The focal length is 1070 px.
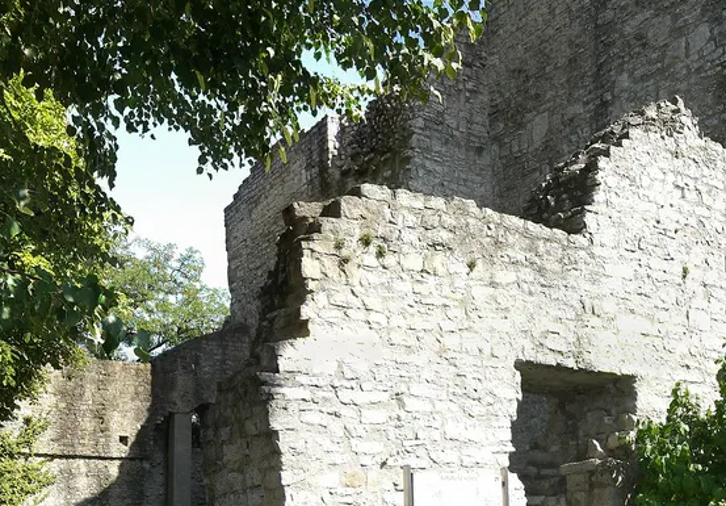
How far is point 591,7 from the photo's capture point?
15.5 m

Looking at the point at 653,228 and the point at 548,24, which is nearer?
the point at 653,228

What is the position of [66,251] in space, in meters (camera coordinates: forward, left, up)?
(8.73, 2.44, 0.01)

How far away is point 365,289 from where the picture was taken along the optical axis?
6631mm

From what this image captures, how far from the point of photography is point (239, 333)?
18.7 metres

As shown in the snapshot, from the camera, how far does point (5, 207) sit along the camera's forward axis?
7.45 meters

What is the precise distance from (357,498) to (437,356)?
1.09 m

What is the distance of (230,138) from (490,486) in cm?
332

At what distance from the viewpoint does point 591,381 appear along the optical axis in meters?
7.85

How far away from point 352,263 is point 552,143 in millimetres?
9801

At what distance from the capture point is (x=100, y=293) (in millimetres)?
4326

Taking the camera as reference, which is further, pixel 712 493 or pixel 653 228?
pixel 653 228

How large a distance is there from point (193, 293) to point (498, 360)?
1210 inches

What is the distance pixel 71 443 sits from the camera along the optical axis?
17790mm

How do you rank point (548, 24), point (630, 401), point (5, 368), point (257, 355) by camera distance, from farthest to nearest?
point (548, 24)
point (5, 368)
point (630, 401)
point (257, 355)

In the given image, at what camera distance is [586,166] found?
26.4ft

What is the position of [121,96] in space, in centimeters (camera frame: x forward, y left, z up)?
(754, 170, 110)

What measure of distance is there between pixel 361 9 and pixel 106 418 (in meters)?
12.7

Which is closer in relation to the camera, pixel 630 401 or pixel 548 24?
pixel 630 401

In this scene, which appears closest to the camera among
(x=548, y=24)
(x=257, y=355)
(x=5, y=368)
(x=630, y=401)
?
(x=257, y=355)

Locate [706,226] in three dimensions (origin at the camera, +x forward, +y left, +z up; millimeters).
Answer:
(8617, -2761, 207)

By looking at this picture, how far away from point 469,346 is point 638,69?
8.66m

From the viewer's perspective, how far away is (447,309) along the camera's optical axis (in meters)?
6.95
